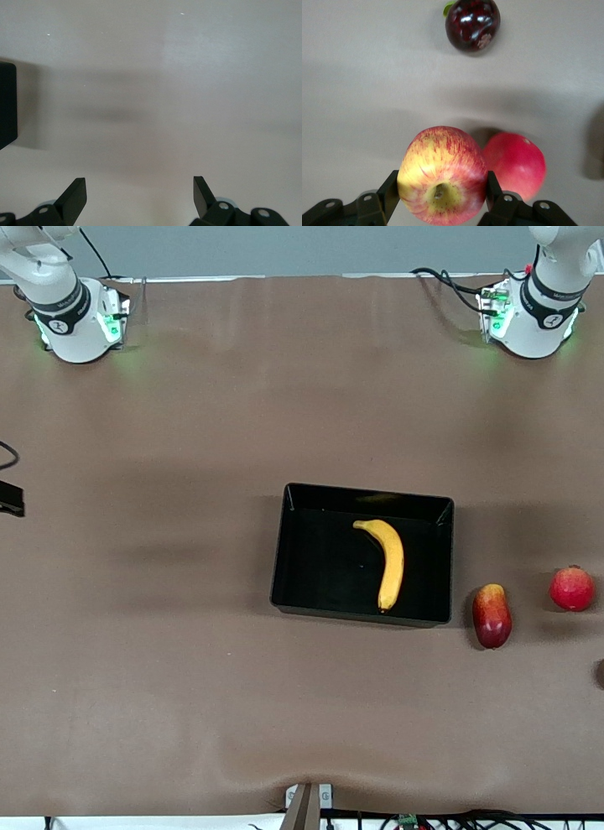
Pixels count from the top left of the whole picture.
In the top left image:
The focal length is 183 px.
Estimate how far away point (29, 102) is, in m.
0.51
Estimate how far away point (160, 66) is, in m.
0.46
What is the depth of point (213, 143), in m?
0.51
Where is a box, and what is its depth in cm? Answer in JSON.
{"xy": [7, 106], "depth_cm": 46.7}
